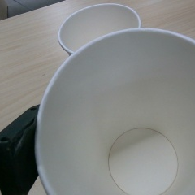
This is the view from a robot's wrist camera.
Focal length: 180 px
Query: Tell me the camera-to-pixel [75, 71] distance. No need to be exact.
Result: 0.09 m
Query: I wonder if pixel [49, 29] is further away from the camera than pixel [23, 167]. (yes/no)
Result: yes
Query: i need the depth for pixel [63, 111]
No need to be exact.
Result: 0.09 m
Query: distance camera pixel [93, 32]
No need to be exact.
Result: 0.19 m
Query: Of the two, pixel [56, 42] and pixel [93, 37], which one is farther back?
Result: pixel [56, 42]
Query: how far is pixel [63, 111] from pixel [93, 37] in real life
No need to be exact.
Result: 0.13 m
